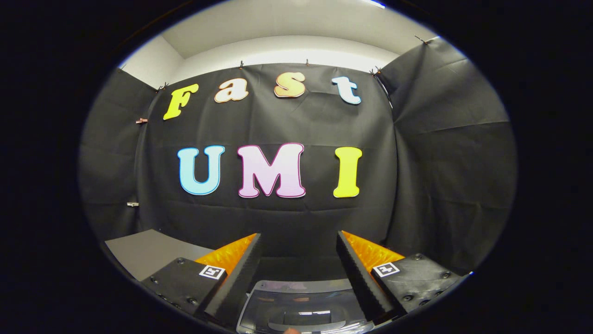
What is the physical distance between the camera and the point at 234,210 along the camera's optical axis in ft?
2.539

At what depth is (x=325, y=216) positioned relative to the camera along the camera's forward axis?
2.634 ft

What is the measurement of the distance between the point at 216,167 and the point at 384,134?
1075 millimetres

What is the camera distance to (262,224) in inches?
30.55

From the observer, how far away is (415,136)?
68.2 centimetres

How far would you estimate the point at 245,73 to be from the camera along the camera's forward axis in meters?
0.814

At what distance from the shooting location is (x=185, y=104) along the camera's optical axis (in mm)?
747

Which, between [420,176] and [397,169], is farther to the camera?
[397,169]

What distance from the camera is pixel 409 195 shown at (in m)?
0.719

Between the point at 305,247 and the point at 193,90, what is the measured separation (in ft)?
4.759

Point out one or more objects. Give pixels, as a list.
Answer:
- washing machine lid [300,308]
- grey desk [138,252]

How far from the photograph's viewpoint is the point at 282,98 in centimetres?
83.2

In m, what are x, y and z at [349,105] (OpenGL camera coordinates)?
(0.331, 0.517, -0.873)

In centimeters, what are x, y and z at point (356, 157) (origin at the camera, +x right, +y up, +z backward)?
(33.8, 11.0, -84.5)

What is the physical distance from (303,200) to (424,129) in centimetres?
84.9

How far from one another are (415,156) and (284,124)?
2.647 feet

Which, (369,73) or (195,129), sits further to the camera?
(369,73)
